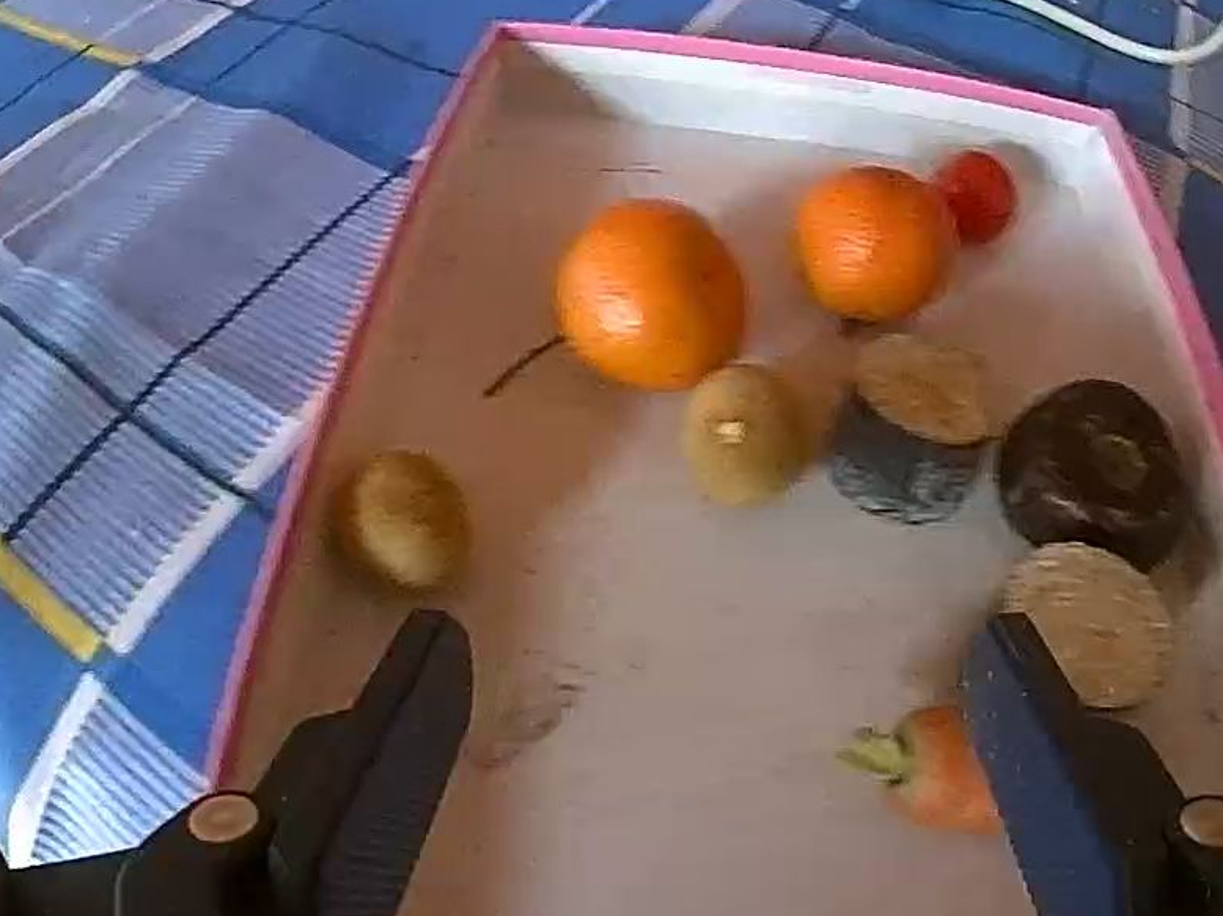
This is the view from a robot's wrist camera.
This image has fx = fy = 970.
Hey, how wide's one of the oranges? Best guess: 0.040 m.
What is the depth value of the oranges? About 0.192 m from the camera.
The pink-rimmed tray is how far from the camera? Its depth is about 0.225 m.
